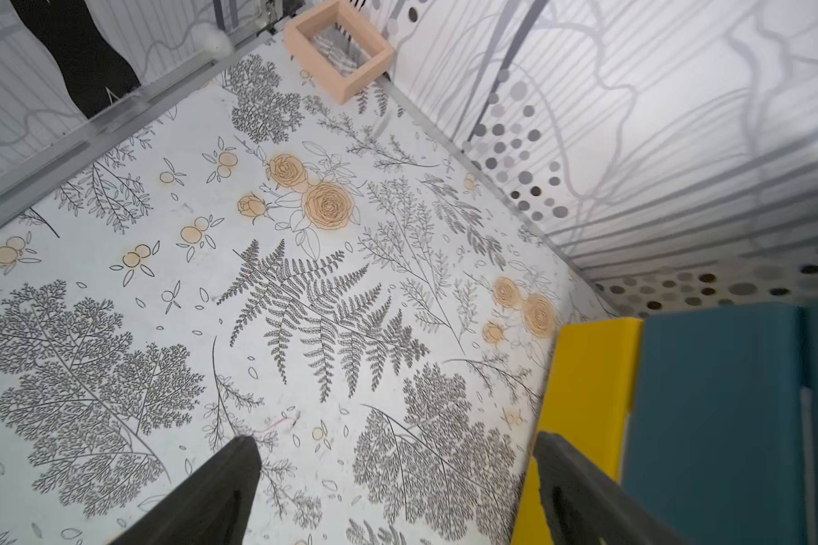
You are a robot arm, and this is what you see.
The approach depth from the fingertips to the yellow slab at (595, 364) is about 11.8 centimeters.
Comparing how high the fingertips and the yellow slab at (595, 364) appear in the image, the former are lower.
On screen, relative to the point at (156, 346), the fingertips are lower.
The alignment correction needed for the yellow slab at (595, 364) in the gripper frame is 15.9 centimeters to the right and 7.7 centimeters down.
